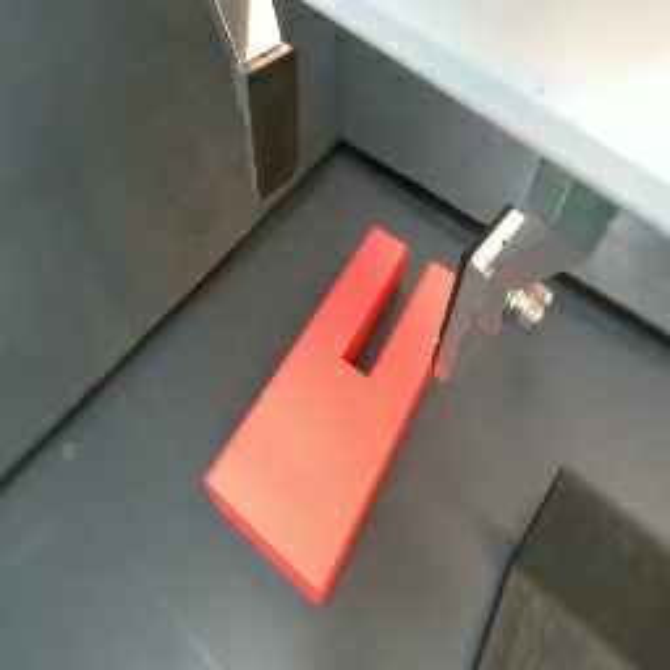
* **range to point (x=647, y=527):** 0.198 m.
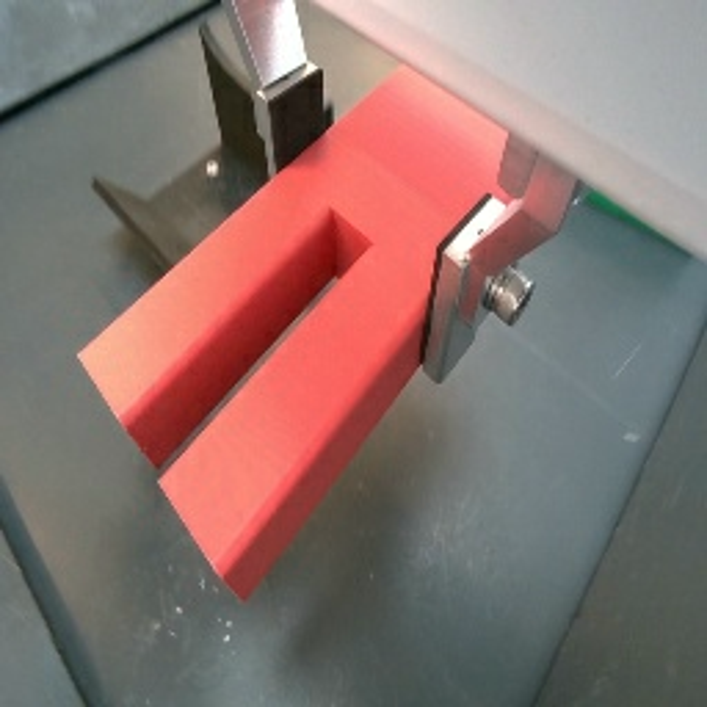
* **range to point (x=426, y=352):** 0.135 m.
